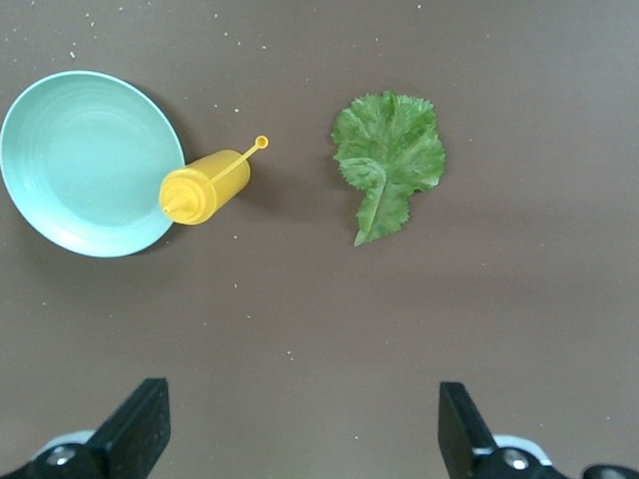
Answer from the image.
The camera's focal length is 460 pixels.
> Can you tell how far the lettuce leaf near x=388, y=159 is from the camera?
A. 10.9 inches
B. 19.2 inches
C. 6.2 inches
B. 19.2 inches
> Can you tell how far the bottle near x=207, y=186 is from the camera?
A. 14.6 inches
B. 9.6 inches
A. 14.6 inches
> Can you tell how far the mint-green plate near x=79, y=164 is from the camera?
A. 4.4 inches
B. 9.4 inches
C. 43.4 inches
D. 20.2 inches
D. 20.2 inches
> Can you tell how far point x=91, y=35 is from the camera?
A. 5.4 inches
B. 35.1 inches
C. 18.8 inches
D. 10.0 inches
C. 18.8 inches
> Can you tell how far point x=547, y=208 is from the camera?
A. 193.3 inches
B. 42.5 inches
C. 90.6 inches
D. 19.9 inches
D. 19.9 inches
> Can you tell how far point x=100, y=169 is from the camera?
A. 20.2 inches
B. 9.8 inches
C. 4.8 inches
A. 20.2 inches
